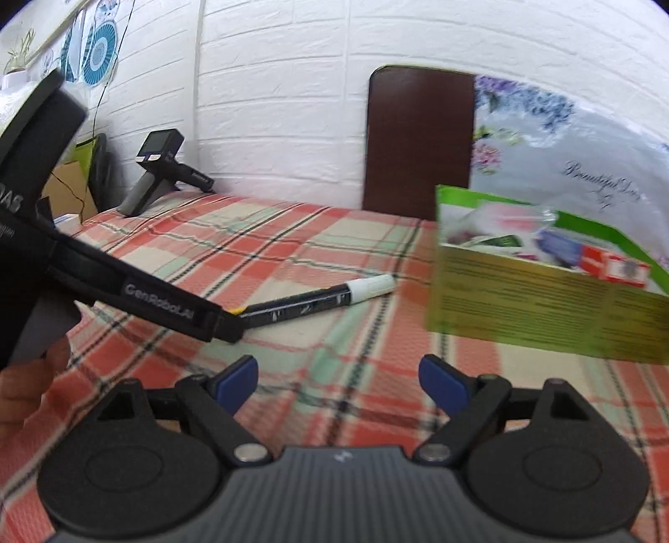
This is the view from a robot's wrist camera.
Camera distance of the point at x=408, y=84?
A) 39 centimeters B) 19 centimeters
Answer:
A) 39 centimeters
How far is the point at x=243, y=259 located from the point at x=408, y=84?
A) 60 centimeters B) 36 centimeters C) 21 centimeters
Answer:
B) 36 centimeters
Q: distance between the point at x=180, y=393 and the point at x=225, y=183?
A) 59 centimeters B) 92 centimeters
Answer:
A) 59 centimeters
